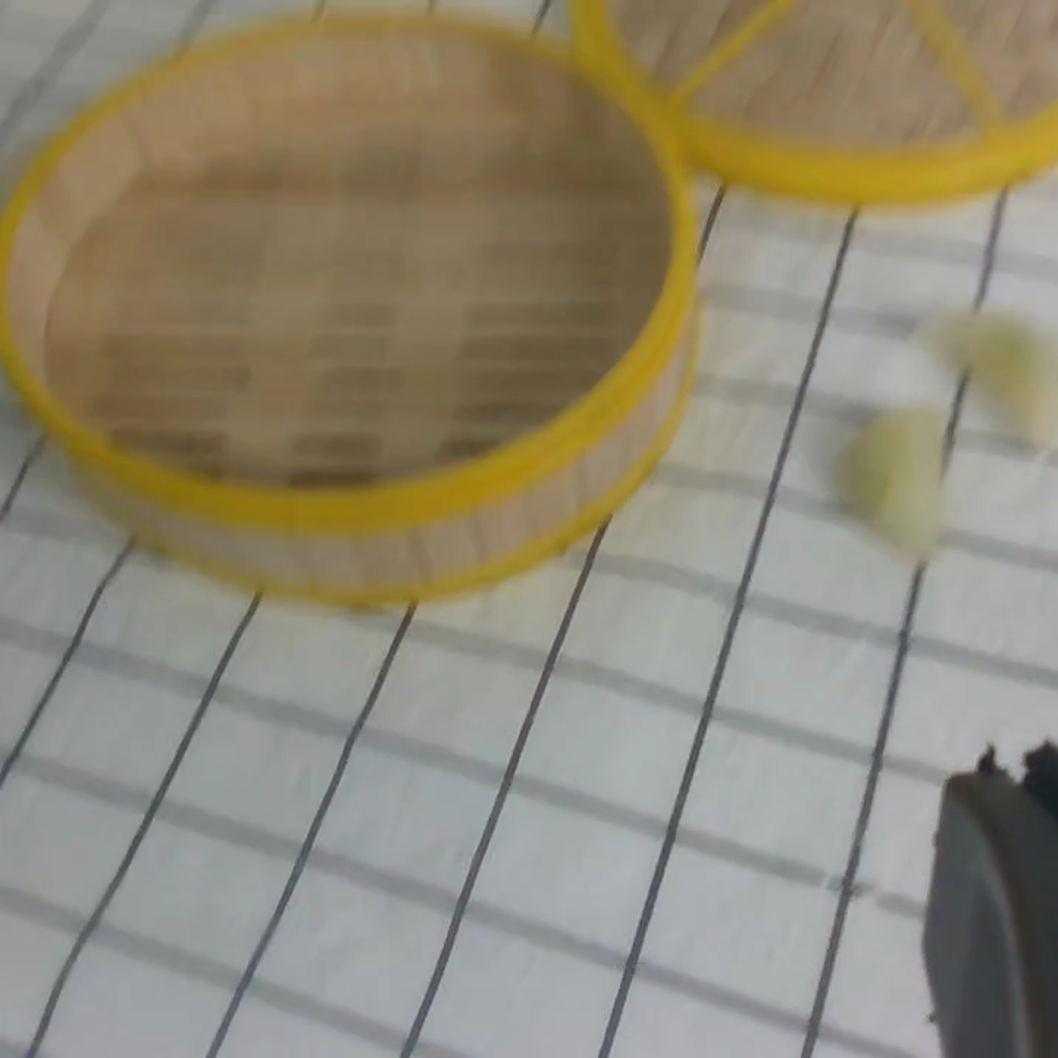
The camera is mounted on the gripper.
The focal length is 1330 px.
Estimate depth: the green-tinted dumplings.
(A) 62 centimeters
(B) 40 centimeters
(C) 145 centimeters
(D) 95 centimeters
B
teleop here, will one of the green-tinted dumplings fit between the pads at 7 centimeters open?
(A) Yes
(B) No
A
